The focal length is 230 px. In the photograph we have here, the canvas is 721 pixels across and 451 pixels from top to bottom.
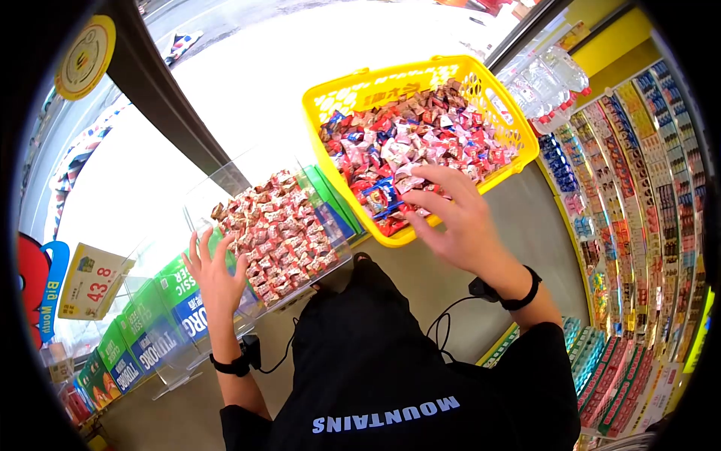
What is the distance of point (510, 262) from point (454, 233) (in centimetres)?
9.8

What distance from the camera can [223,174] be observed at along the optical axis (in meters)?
0.49

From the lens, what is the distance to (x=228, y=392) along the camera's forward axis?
0.28 m

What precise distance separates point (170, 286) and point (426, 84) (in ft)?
2.79

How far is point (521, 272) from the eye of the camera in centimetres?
26.4

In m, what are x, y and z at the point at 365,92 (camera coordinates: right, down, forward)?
(-0.007, -0.286, 0.404)

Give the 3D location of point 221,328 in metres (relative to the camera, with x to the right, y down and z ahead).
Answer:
(-0.239, 0.153, 0.294)

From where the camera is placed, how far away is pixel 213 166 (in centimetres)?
41.1

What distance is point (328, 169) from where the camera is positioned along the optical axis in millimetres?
329

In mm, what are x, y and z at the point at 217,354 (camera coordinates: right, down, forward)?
(-261, 206, 291)

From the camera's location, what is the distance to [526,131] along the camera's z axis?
41.6 cm

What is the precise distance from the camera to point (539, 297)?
0.904 ft

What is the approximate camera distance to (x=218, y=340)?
0.29 metres

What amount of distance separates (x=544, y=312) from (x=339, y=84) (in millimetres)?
517

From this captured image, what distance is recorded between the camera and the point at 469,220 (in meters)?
0.23
